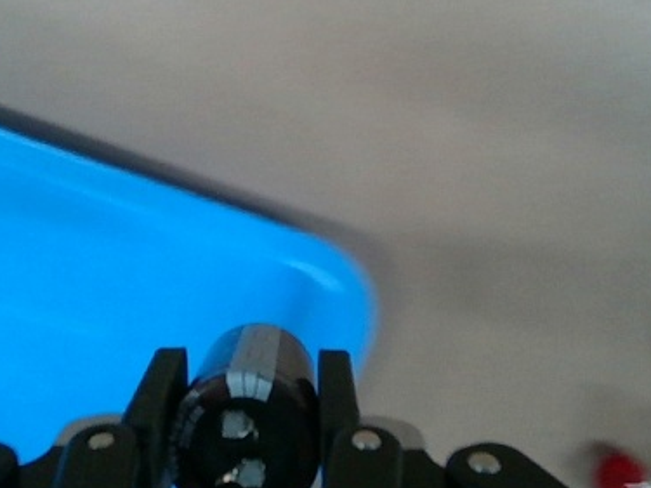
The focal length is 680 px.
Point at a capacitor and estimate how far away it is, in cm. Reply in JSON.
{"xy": [245, 443], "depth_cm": 12.8}
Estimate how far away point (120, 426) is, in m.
0.12
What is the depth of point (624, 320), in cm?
30.7
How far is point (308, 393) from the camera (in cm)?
13.5
